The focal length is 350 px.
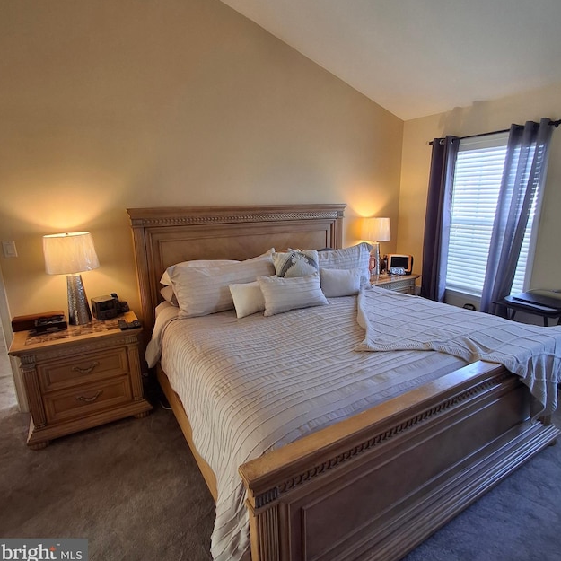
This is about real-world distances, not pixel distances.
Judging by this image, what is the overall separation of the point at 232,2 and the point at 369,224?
2260 mm

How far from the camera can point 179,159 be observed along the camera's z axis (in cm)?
276

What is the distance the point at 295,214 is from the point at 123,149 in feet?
5.00

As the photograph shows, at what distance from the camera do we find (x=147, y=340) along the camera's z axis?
114 inches

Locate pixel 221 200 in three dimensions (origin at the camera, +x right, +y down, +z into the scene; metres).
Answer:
(-0.50, -0.68, 2.98)

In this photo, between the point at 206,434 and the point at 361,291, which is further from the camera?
the point at 361,291

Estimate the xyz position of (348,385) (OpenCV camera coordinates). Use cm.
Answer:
(29, 44, 148)

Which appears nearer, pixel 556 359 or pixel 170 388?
pixel 556 359

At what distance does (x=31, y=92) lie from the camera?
2247mm

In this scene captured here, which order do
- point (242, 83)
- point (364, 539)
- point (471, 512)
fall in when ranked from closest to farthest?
point (364, 539) → point (471, 512) → point (242, 83)

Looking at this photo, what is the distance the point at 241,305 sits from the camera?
240 centimetres

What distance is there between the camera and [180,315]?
7.89 ft

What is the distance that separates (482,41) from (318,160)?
59.2 inches

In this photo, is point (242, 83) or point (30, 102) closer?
point (30, 102)

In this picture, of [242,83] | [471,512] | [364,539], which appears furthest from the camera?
[242,83]

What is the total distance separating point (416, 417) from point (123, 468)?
5.49 feet

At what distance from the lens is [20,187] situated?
7.58 feet

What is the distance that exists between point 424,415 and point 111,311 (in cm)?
216

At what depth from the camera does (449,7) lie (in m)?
2.26

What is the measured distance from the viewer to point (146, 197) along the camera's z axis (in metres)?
2.69

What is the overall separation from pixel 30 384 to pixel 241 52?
2.84m

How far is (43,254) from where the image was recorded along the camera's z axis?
242 cm

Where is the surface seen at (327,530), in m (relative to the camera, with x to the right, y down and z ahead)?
(0.17, 0.91, 1.27)
